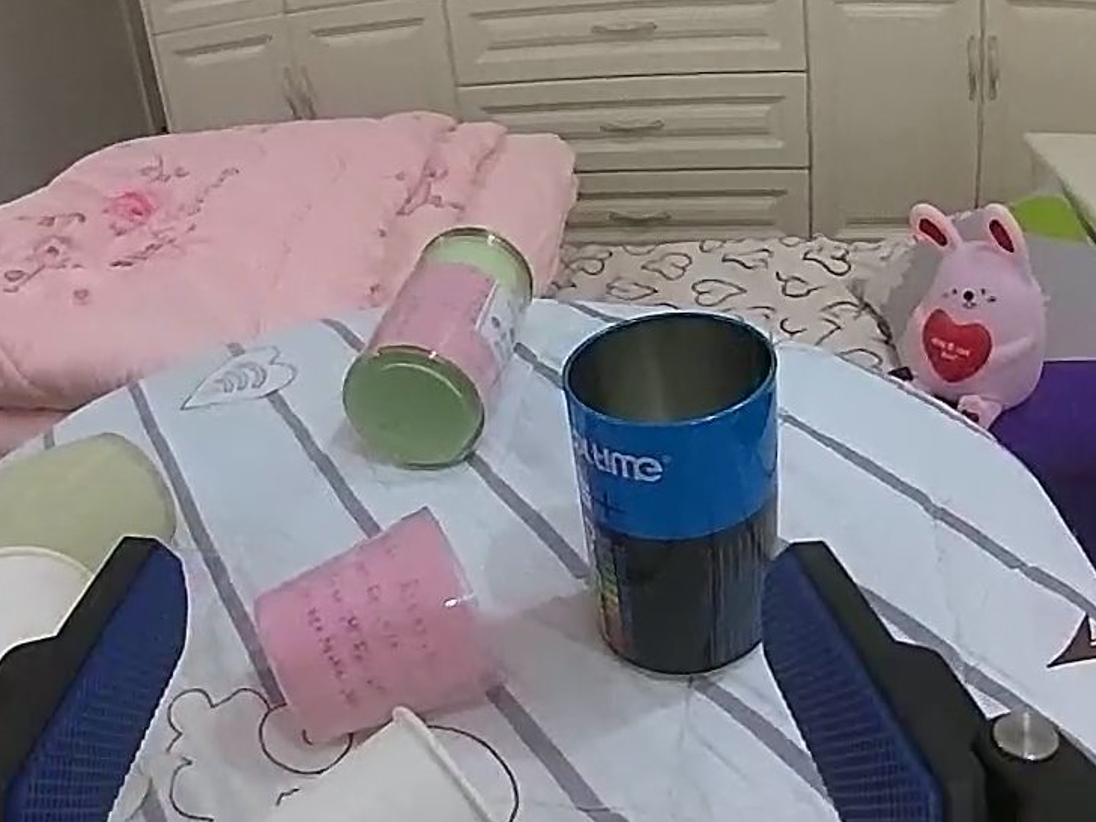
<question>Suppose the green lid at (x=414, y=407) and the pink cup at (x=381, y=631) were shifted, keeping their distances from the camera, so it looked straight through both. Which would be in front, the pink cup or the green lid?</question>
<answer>The pink cup.</answer>
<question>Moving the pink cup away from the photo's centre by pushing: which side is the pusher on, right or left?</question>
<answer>Right.</answer>
